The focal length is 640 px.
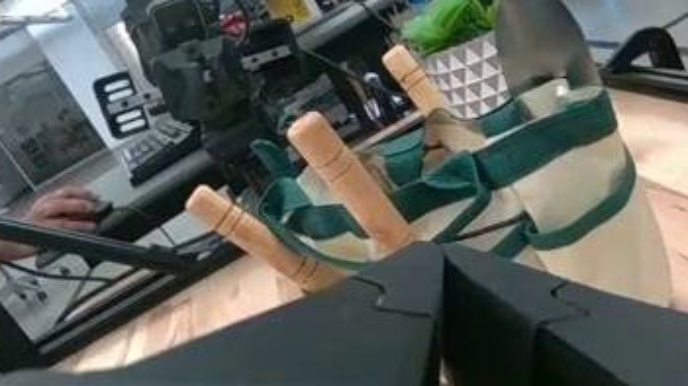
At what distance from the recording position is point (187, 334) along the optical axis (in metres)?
0.65

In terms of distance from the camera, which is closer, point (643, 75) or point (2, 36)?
point (643, 75)

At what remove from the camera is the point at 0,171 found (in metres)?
4.60

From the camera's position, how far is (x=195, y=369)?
55mm

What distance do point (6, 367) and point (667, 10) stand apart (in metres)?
3.69

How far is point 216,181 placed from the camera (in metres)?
1.09

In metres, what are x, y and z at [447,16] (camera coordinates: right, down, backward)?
(0.100, -0.170, -0.599)

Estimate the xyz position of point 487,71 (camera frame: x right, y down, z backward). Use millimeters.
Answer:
(133, -112, -577)

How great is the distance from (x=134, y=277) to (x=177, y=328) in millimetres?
203

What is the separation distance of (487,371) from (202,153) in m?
1.07

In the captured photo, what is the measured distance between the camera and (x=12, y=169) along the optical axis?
4.62 m

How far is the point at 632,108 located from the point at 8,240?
0.68 meters

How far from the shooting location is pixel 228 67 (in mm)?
565

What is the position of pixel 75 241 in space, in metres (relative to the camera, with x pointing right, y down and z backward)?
(-0.307, 0.055, -0.751)

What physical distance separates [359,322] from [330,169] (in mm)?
190

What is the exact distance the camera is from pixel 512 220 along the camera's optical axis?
0.864ft

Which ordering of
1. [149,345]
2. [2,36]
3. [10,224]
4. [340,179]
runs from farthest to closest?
[2,36], [10,224], [149,345], [340,179]

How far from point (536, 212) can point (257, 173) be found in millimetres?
532

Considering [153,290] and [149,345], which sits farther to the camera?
[153,290]

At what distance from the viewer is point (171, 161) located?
3.869 feet

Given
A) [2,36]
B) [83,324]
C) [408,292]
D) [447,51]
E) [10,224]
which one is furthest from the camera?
[2,36]

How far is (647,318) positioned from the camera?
65 mm

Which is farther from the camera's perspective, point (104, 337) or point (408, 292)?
point (104, 337)
